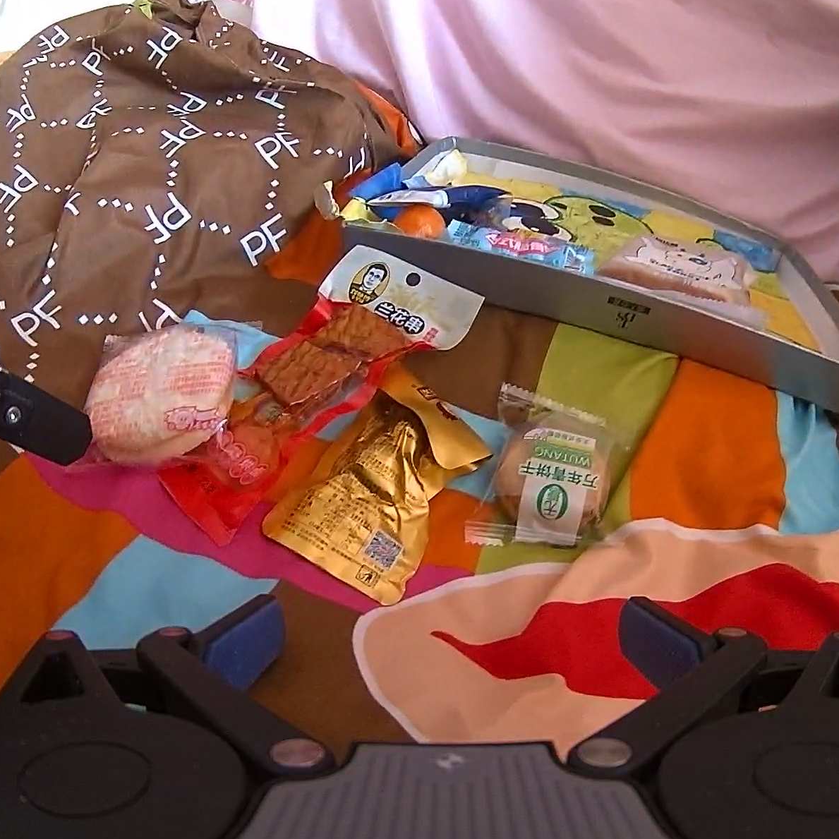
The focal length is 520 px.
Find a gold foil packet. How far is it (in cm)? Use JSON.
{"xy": [358, 518], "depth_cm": 20.2}
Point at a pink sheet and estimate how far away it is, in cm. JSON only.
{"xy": [765, 104], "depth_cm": 34.8}
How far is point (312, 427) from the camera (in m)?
0.225
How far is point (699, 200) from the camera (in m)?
0.413
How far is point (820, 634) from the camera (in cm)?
16.3
